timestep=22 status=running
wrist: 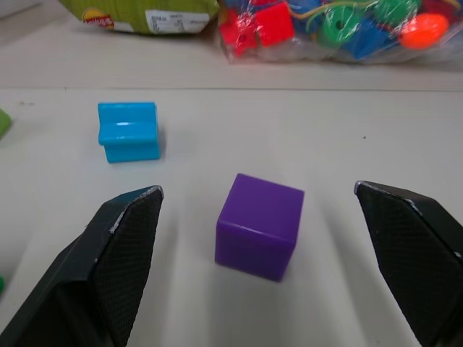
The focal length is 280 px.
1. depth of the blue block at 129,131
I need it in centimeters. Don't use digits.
Fifteen centimetres
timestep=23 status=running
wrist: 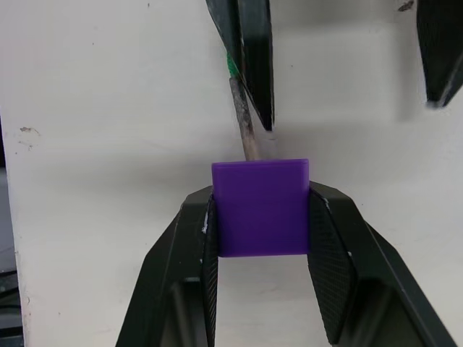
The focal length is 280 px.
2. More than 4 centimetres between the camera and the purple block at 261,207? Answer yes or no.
Yes
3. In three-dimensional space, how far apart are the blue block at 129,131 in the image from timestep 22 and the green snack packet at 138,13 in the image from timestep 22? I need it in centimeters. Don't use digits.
Nineteen centimetres
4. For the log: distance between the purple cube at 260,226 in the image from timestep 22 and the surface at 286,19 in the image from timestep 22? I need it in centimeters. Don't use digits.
Twenty-two centimetres
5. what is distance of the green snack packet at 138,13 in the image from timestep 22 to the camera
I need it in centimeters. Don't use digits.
Twenty-eight centimetres
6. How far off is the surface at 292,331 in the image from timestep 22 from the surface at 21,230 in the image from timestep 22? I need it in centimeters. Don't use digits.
Twelve centimetres
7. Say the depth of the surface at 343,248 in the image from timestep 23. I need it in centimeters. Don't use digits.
Six centimetres
